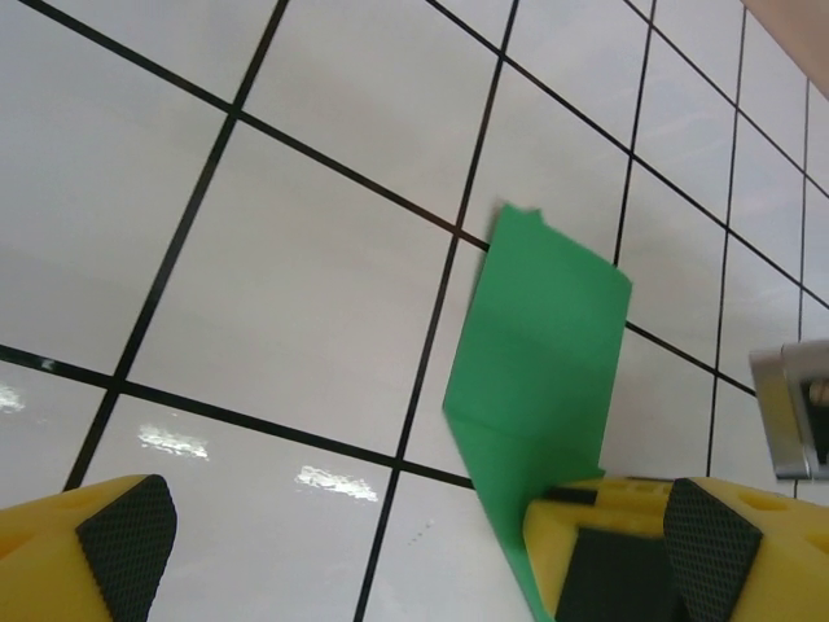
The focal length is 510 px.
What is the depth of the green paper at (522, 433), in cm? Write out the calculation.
Actual size ≈ 14.9 cm
Edges: (504, 551), (555, 232)
Size in the image = √((555 − 504)² + (551 − 232)²) = 323 px
Distance = focal length × actual size / size in the image = 510 × 14.9 / 323 = 23.5 cm
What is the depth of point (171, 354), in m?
0.160
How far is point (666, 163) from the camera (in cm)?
31.2
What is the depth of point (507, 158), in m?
0.244
